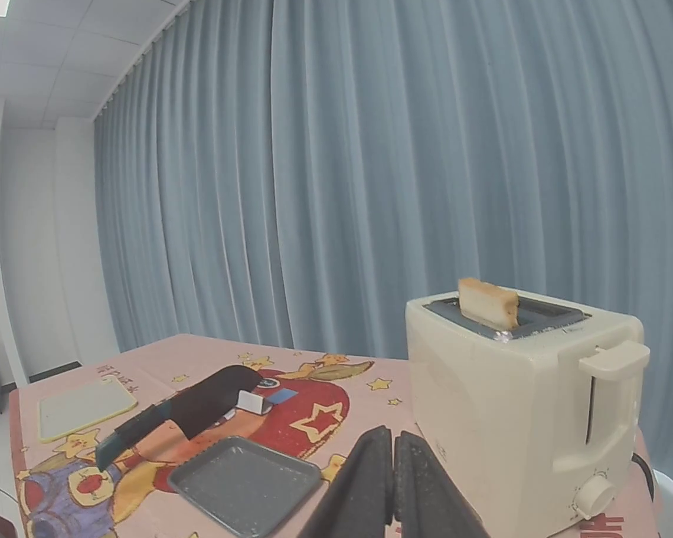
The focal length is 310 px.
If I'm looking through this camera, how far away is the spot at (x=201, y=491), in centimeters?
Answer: 26.9cm
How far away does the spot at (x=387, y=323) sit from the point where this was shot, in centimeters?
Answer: 112.0cm
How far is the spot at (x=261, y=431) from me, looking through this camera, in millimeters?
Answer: 385mm
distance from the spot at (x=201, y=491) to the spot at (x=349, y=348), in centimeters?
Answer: 100.0cm
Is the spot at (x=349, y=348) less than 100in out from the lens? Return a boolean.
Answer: true
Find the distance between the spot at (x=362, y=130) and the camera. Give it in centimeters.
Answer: 106.3cm
